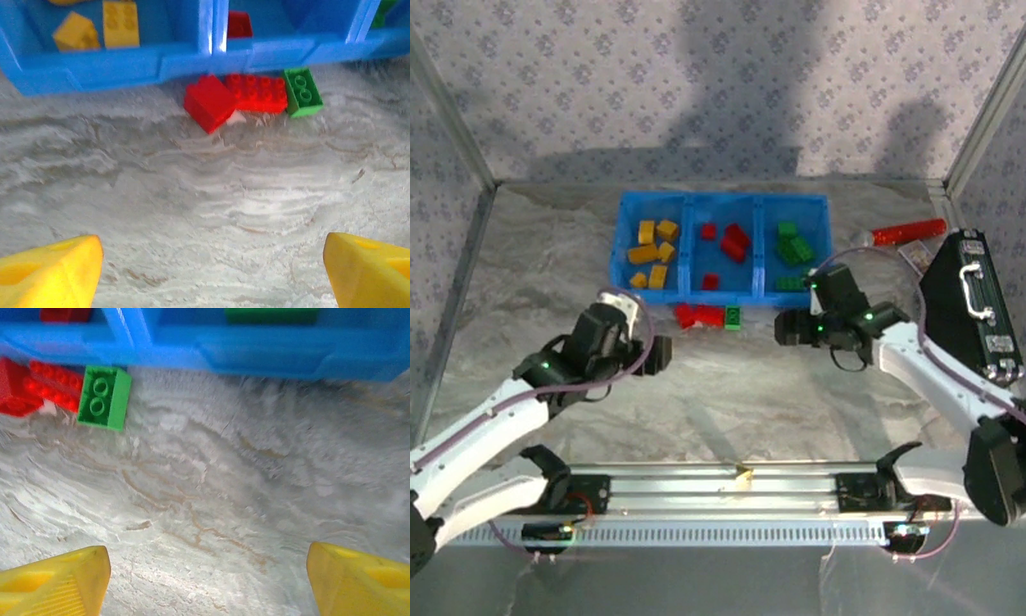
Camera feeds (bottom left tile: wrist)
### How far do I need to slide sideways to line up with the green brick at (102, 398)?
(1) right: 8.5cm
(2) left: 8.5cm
2

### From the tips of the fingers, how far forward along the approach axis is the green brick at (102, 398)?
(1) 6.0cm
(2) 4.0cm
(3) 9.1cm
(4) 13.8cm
4

